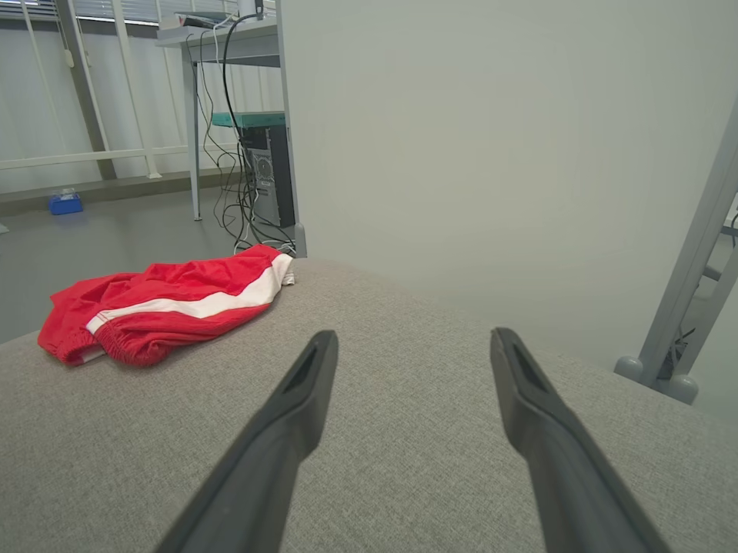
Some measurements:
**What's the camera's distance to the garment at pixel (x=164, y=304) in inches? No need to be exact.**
About 15 inches.

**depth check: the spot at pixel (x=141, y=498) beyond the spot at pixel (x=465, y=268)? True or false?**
False.

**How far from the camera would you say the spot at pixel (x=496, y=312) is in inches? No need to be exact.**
About 29 inches.

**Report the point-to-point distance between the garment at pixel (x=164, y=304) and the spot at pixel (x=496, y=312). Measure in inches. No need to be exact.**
About 22 inches.

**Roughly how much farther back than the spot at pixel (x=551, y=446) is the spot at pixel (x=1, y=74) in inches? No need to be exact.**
About 80 inches.

